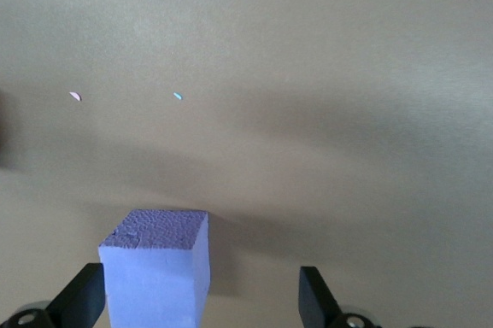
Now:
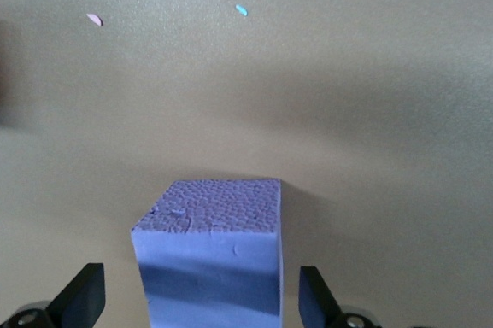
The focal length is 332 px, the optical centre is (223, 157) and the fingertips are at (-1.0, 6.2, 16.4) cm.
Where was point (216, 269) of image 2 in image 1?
[155, 273]
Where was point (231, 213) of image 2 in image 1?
[167, 236]
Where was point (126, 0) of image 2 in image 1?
[98, 84]
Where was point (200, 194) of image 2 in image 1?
[149, 221]
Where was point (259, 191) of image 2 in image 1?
[190, 220]
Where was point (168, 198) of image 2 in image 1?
[126, 223]
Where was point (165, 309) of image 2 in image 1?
[119, 301]
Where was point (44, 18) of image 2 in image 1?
[38, 92]
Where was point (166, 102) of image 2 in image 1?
[125, 154]
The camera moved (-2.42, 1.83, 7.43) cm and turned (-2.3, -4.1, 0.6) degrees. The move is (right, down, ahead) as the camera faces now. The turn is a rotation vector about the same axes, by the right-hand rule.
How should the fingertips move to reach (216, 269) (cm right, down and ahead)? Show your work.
Match in image 1: (155, 273)
Lens distortion: small
With the camera's turn undone = (155, 273) rotated by (2.3, 4.1, -0.6) degrees = (181, 258)
Shift in x = 181 − 216 = -35 px
Pixels from centre = 181 − 223 = -42 px
Depth = (focal length × move right − pixels from centre × move ahead) / shift = (332 × (-2.42) − (-42) × 7.43) / (-35) = (-803.44 − (-312.06)) / (-35) = -491.38 / (-35) = 14.0 cm
Right of the camera = (x − centre x) × depth / focal length = (216 − 223) × 14.0 / 332 = -0.3 cm
Down from the camera = (y − centre y) × depth / focal length = (269 − 157) × 14.0 / 332 = 4.7 cm
From the fingertips = (right, down, depth) − fingertips = (-0.3, 4.7, 14.0) − (-1.0, 6.2, 16.4) = (0.7, -1.5, -2.4) cm
Between the fingers? maybe
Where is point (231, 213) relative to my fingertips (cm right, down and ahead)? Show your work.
Match in image 1: (167, 236)
Lens distortion: small
With the camera's turn undone = (167, 236) rotated by (2.3, 4.1, -0.6) degrees = (192, 222)
Shift in x = 192 − 231 = -39 px
Pixels from centre = 192 − 223 = -31 px
Depth = (focal length × move right − pixels from centre × move ahead) / shift = (332 × (-2.42) − (-31) × 7.43) / (-39) = (-803.44 − (-230.33)) / (-39) = -573.11 / (-39) = 14.7 cm
Right of the camera = (x − centre x) × depth / focal length = (231 − 223) × 14.7 / 332 = 0.4 cm
Down from the camera = (y − centre y) × depth / focal length = (213 − 157) × 14.7 / 332 = 2.5 cm
From the fingertips = (right, down, depth) − fingertips = (0.4, 2.5, 14.7) − (-1.0, 6.2, 16.4) = (1.4, -3.7, -1.7) cm
Between the fingers? no
